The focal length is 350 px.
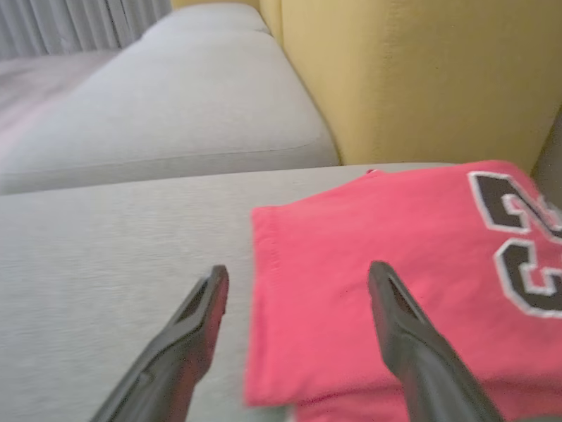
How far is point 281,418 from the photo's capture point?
165 millimetres

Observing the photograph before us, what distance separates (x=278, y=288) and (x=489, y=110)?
1.522ft

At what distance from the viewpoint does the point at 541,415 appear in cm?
15.4

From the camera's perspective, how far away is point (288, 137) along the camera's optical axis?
1.901 ft

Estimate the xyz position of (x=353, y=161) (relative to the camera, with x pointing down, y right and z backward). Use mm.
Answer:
(-81, 121, -588)

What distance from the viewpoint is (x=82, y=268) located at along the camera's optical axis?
0.26 m

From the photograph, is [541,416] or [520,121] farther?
[520,121]

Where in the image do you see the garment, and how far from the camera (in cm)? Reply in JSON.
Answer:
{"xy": [462, 286], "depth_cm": 17.7}

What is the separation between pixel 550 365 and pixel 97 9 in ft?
13.15

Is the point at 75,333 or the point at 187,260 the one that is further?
the point at 187,260

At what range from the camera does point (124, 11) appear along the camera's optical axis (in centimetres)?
329.6

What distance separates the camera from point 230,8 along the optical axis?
213.1 centimetres

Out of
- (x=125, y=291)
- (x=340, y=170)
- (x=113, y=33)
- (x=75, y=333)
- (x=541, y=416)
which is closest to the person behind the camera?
(x=541, y=416)

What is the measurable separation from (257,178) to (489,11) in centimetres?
35.0

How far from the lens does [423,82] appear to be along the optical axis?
1.564 feet

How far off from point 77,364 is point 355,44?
525 millimetres

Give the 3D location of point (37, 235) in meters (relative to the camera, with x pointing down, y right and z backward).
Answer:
(0.021, -0.212, -0.306)

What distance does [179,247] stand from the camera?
0.28 meters
